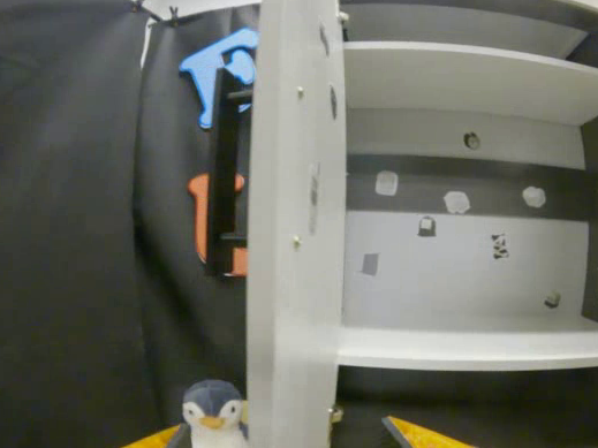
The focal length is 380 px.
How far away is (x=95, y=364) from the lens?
29.70 inches

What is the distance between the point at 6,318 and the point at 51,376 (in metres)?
0.19

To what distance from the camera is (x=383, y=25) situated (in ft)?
1.89

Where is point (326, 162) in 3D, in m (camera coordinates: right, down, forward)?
(0.021, -0.054, 0.279)

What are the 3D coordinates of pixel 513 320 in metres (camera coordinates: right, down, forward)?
(0.376, 0.178, 0.543)

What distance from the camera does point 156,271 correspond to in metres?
0.95

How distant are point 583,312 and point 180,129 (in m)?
1.10

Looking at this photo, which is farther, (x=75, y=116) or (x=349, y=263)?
(x=75, y=116)

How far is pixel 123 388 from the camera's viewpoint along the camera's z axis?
0.81m

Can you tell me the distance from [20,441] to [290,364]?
2.787 ft

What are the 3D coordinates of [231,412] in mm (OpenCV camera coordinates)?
(-109, 343, 513)

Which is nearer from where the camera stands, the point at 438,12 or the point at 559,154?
the point at 438,12

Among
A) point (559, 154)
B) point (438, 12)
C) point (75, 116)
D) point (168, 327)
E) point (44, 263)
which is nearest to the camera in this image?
point (438, 12)

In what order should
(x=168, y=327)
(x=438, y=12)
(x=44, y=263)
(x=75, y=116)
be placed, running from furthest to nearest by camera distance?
(x=168, y=327) → (x=75, y=116) → (x=44, y=263) → (x=438, y=12)

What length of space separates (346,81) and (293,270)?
18.24 inches

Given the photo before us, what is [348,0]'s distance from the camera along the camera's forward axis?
1.644 ft

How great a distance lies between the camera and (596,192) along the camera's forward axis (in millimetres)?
516

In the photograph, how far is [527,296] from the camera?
58.0 centimetres

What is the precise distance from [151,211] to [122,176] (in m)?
0.14

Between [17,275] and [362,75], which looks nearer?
[362,75]

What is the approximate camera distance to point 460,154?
621 mm

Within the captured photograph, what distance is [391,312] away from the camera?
63.7 centimetres

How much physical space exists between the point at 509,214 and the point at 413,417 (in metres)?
0.43
